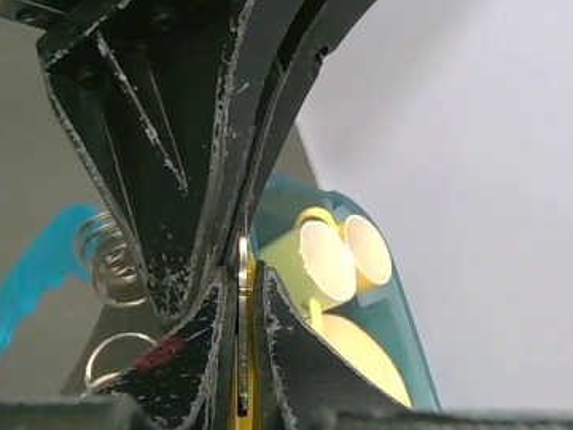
From where this photo was taken, how far away is pixel (26, 37)? (in cm) A rough figure will do. Spell it out.

Fifty-nine centimetres.

Report the depth value at pixel (265, 94). (in cm) A rough figure will do. Spell it out.

Sixteen centimetres.

How far away does pixel (419, 77) sit from the point where this was shot? (in cm) A rough figure will do. Spell it out.

Eighty-two centimetres.

Tell me the distance from the camera to pixel (481, 215). (in cm) A rough figure will do. Spell it out.

Seventy-six centimetres.

How far does the camera sit from pixel (260, 56)? (in cm) A rough figure will do. Spell it out.

Fifteen centimetres.

